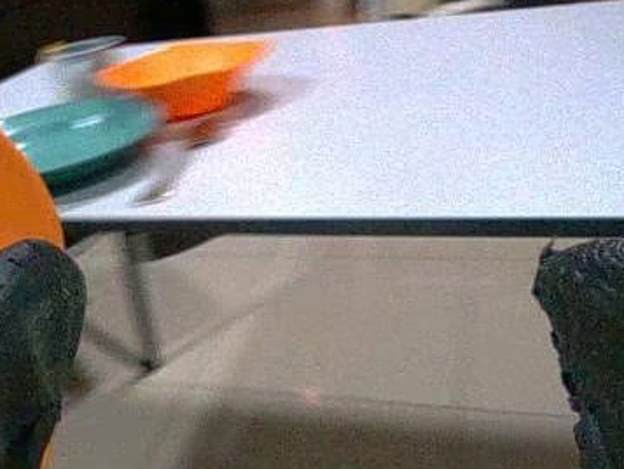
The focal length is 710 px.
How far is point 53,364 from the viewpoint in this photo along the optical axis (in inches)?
3.30

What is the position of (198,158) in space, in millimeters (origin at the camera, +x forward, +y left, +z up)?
(657, 108, 72)

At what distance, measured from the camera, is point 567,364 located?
9.8 cm

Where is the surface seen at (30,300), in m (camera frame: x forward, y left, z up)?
(0.083, 0.034, -0.008)

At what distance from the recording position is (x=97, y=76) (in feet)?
2.63

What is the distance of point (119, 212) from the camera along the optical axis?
1.867 ft

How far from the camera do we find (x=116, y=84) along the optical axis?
0.78 m

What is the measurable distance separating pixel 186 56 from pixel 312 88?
162 millimetres

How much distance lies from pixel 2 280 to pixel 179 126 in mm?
685

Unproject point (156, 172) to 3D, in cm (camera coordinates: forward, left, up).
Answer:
(63.9, 14.4, 5.7)

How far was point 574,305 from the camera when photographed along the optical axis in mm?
93

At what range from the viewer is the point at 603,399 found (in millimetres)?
88

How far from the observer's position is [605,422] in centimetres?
8.8

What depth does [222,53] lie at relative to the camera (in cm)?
81.5
